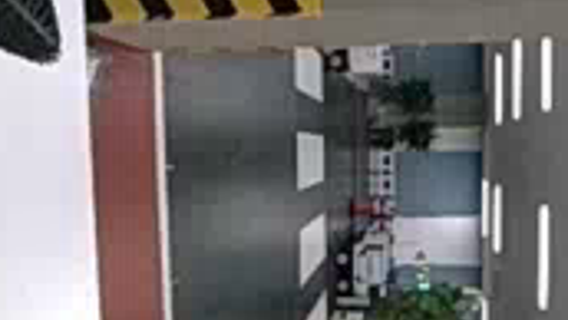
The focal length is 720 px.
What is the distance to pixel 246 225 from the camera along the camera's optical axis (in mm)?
4654

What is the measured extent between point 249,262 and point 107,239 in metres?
2.259

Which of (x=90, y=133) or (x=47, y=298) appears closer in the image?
(x=47, y=298)

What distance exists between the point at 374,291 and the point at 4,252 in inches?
370.26

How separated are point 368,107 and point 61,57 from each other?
10557 millimetres

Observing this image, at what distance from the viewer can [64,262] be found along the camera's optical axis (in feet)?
1.761

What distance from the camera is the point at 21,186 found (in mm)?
487

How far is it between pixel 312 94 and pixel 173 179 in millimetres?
4606

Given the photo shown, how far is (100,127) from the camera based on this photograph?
8.446ft

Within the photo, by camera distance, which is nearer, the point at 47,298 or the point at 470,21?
the point at 47,298

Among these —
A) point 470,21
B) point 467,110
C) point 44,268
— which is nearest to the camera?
point 44,268

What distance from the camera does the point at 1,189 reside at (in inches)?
18.28

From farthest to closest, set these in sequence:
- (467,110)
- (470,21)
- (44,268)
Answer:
1. (467,110)
2. (470,21)
3. (44,268)

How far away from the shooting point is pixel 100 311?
98.55 inches

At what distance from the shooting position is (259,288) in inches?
198.24

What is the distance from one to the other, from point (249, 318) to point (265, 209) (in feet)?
2.928

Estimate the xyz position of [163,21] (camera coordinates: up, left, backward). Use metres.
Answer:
(0.412, 0.357, -2.233)

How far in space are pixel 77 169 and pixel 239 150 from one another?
4.022m

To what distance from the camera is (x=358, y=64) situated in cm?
919.0

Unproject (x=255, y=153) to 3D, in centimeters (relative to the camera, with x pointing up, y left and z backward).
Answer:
(3.6, 18.4, -500.1)

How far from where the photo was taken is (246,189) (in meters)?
4.683

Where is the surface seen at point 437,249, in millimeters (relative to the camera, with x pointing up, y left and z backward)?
(-1374, -2365, -10778)

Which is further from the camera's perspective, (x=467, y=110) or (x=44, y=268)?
(x=467, y=110)
